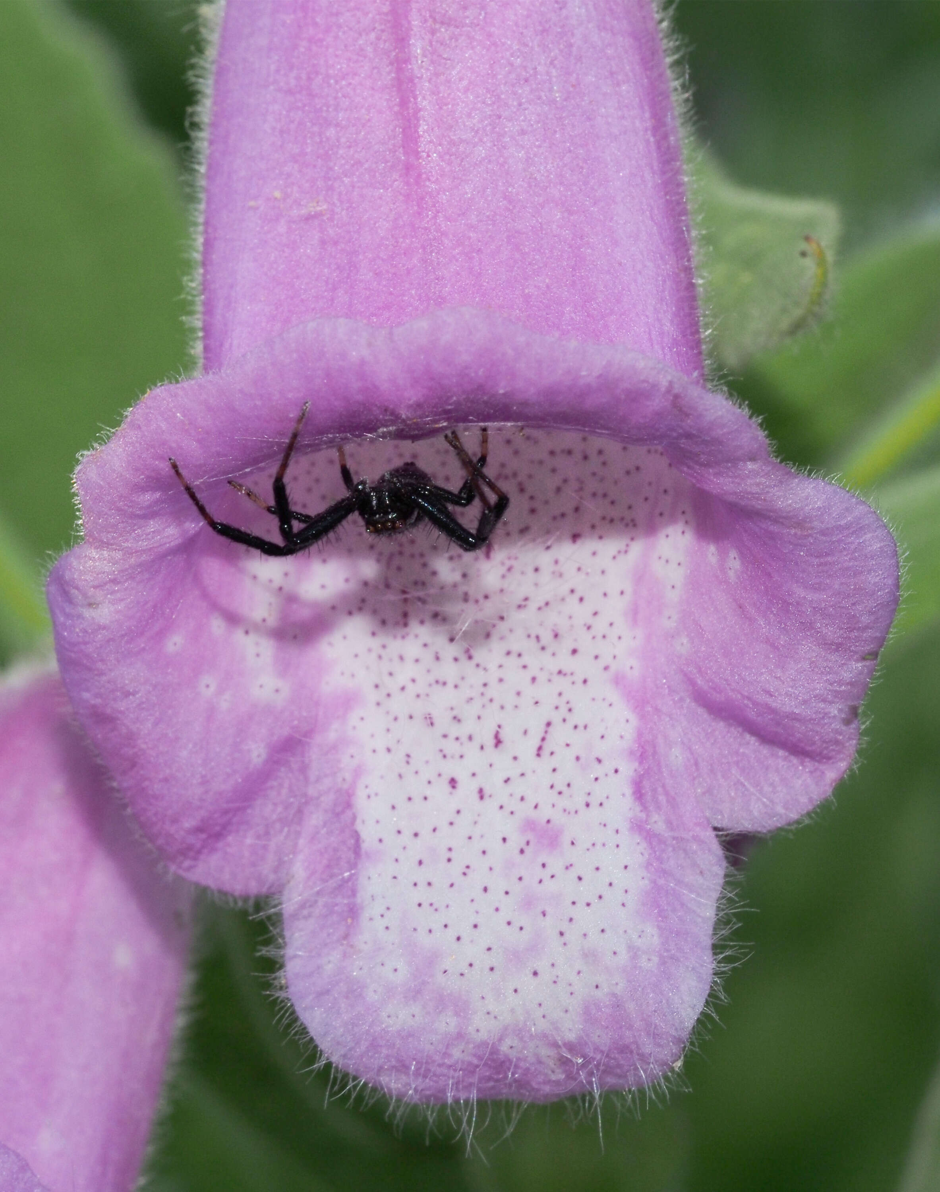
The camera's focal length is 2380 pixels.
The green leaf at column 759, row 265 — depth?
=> around 108 mm
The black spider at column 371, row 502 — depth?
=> around 102 mm
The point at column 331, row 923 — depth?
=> around 98 mm
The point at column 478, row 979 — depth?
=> around 95 mm
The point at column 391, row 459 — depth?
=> around 107 mm
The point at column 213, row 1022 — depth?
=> around 118 mm
